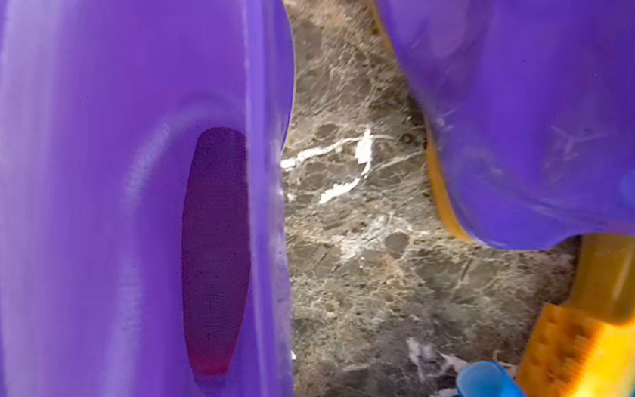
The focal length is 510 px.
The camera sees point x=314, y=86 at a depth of 36.6 cm.
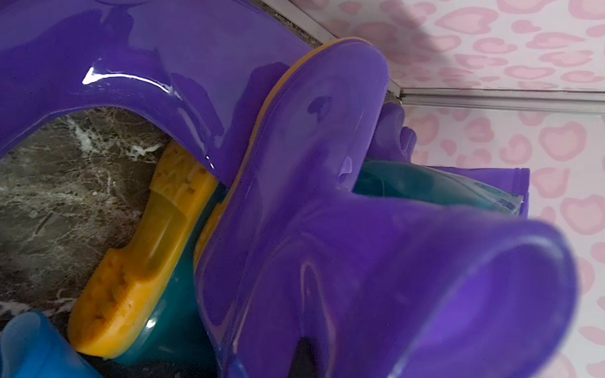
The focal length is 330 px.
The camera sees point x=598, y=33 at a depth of 36.8 cm.
